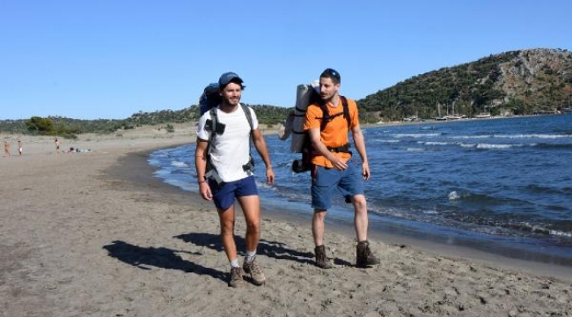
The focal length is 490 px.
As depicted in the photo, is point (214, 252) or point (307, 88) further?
point (214, 252)

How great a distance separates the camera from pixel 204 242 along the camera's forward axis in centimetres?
632

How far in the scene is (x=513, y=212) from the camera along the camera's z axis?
8977mm

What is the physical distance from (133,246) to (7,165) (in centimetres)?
1904

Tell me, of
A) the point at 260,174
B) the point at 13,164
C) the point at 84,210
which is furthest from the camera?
the point at 13,164

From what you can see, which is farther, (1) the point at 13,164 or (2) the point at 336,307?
(1) the point at 13,164

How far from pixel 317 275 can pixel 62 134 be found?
61.3 metres

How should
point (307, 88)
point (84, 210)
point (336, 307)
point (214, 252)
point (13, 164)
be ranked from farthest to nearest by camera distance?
point (13, 164) > point (84, 210) > point (214, 252) > point (307, 88) > point (336, 307)

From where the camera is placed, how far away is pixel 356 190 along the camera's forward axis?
16.0ft

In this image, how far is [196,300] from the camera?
163 inches

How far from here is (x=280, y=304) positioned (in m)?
4.02

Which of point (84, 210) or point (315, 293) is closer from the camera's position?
point (315, 293)

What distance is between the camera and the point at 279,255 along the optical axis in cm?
559

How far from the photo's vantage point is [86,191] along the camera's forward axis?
11.9 meters

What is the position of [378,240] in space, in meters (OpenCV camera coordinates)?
(1.29, 1.14, 6.85)

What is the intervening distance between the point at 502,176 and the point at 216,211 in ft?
30.6

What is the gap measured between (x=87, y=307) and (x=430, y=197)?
8.46m

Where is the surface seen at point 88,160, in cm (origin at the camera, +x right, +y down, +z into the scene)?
(-1018, 11, 2544)

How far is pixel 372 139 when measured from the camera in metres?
52.7

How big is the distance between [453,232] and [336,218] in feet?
6.74

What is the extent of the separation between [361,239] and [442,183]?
29.4 feet

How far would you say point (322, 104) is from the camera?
4.69 meters

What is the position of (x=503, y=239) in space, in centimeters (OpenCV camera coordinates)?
(313, 117, 709)
